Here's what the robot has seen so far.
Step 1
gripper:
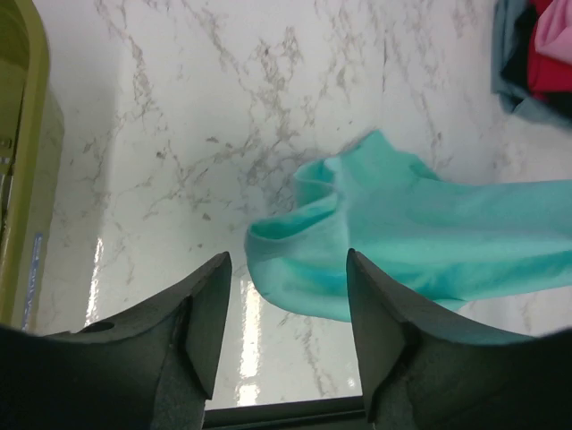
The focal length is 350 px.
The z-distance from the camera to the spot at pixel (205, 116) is 16.3 inches.
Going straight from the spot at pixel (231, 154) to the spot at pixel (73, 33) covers 8.1 inches.
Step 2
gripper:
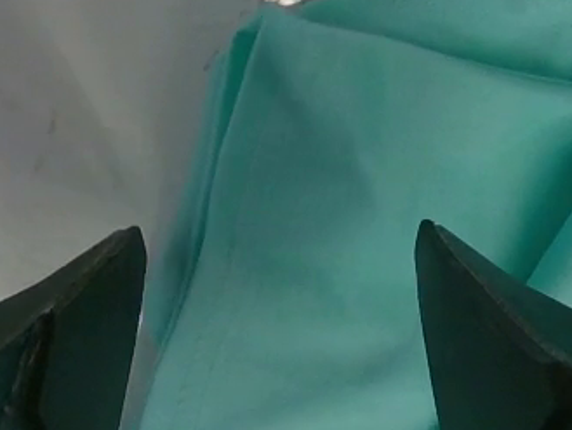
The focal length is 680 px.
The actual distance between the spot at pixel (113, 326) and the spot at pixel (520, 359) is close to 2.8 inches.
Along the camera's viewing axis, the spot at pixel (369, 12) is 6.0 inches out.
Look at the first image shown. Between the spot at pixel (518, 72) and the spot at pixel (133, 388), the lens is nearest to the spot at pixel (133, 388).
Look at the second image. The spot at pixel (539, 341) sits 3.4 inches from the camera.
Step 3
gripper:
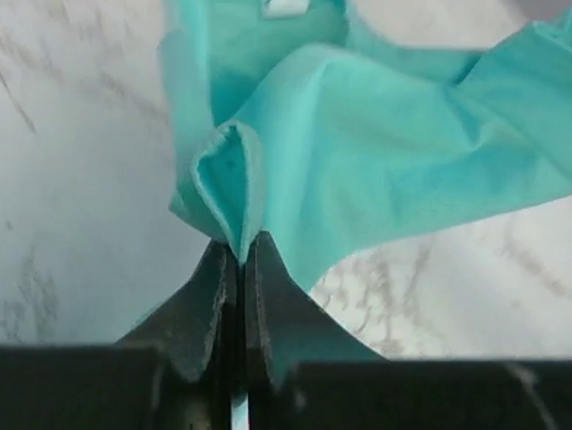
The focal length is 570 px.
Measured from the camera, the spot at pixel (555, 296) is 22.4 inches away.
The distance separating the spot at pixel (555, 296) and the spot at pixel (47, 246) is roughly 18.3 inches.
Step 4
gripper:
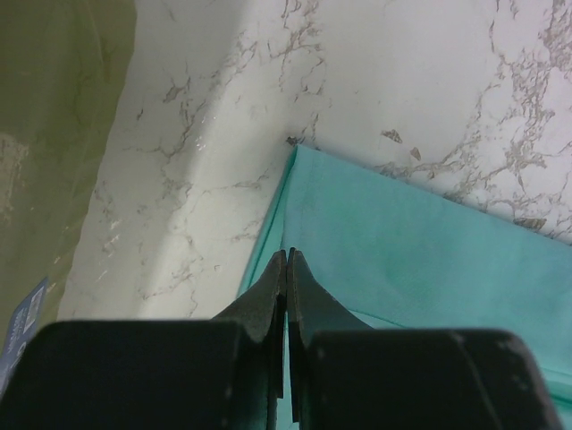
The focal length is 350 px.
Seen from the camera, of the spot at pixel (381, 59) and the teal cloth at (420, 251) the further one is the teal cloth at (420, 251).
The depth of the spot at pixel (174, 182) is 8.2 inches.
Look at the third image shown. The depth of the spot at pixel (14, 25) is 18.2 inches.
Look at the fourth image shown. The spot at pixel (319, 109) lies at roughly 8.1 inches from the camera.
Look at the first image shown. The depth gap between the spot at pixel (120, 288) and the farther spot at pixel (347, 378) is 3.7 inches.
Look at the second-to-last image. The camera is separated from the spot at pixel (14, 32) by 18.1 inches.
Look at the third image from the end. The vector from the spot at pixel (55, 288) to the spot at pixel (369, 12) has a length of 3.6 inches.
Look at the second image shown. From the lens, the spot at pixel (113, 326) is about 4.9 inches away.
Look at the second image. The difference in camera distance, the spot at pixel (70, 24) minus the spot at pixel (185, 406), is -1.5 inches.
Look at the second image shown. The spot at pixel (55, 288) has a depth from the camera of 4.2 inches.
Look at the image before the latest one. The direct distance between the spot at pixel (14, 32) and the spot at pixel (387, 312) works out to 15.7 inches.
